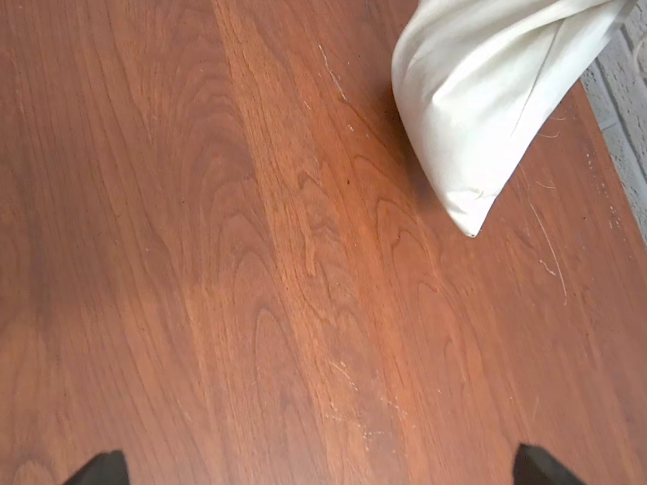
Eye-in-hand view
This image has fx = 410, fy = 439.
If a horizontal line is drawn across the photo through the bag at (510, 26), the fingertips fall below it.
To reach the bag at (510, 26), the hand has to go right.
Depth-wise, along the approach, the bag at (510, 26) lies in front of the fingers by 236 millimetres.
